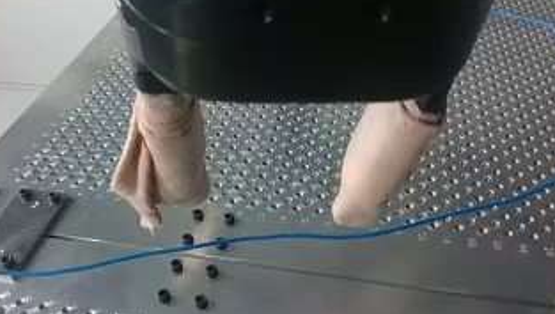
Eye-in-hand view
Estimate how far the surface at (236, 187) lies from the surface at (472, 137) in the physical scene. (in m) Digits only. 0.252
Would you say the surface at (226, 126) lies more than 0.31 m from where the camera is? Answer yes or no. yes
How do the surface at (431, 266) and the surface at (550, 41) compare, which is closer to the camera? surface at (431, 266)
